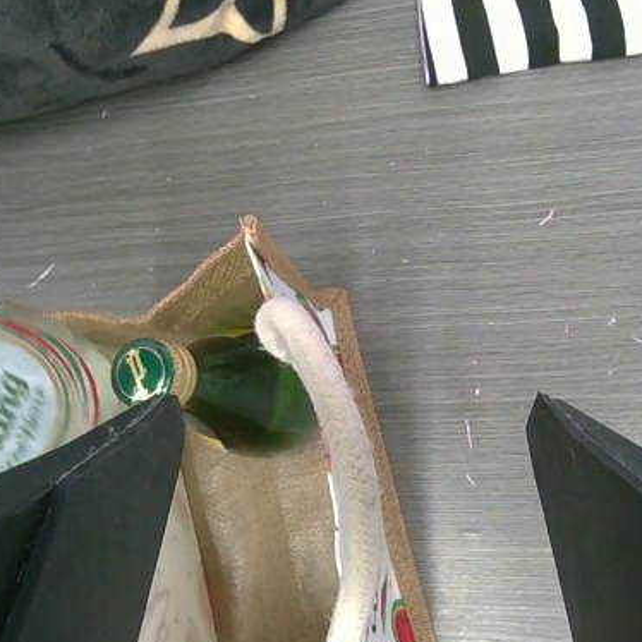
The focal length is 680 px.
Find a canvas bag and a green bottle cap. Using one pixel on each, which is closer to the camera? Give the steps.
Canvas bag: pixel (275, 555), depth ≈ 40.2 cm
Green bottle cap: pixel (153, 368), depth ≈ 23.6 cm
Compare the depths: 23.6 < 40.2
Closer: green bottle cap
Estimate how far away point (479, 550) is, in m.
0.38
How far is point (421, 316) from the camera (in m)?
0.41
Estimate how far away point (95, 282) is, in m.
0.46
